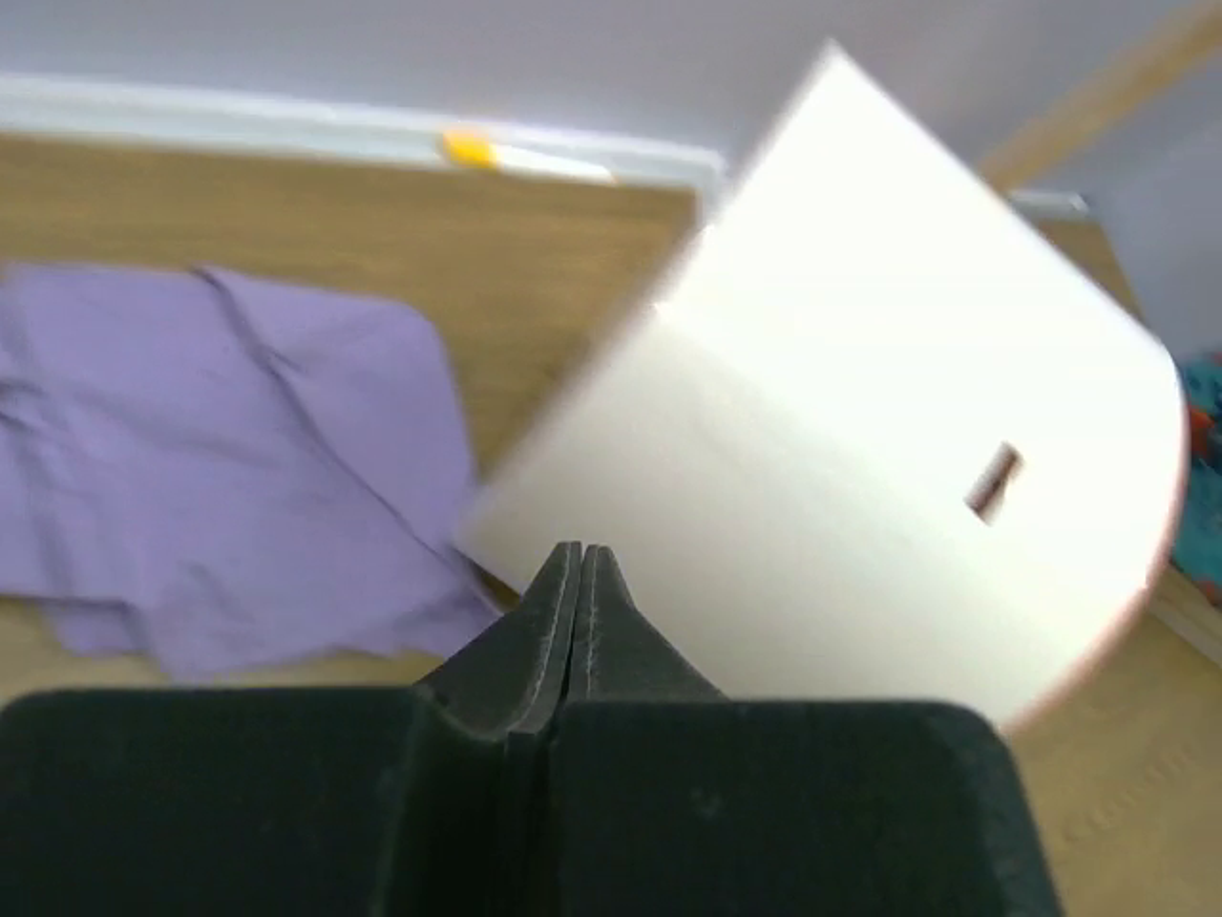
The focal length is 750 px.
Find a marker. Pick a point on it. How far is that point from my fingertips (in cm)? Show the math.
Where the fingertips would meet: pixel (583, 562), depth ≈ 14.9 cm
Marker: pixel (464, 148), depth ≈ 47.7 cm
Ahead = object depth - fingertip depth = 47.7 - 14.9 = 32.8 cm
Right of the fingertips ≈ -9.0 cm
Down from the fingertips ≈ -22.3 cm
Total distance = √(ahead² + right² + down²) = √(32.8² + (-9.0)² + (-22.3)²) = 40.7 cm
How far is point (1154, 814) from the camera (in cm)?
56.2
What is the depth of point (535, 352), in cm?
44.1
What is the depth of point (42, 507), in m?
0.282
